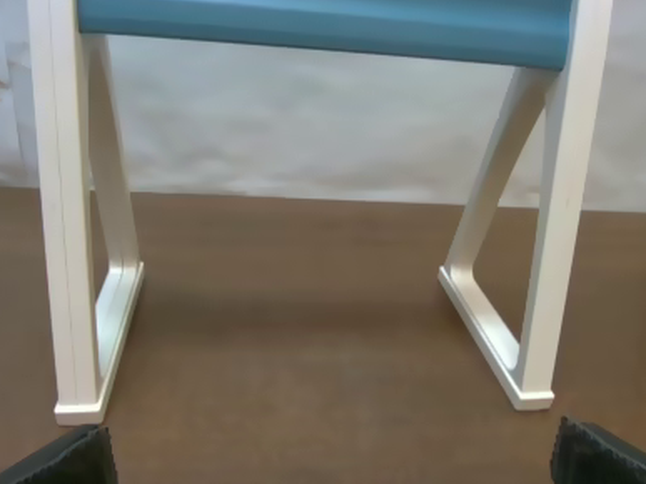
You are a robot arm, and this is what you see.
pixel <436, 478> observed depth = 30.6 cm
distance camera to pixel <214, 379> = 36.3 cm
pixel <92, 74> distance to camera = 31.7 cm
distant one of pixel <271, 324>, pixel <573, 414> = pixel <271, 324>
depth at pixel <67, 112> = 27.5 cm
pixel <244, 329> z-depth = 41.4 cm
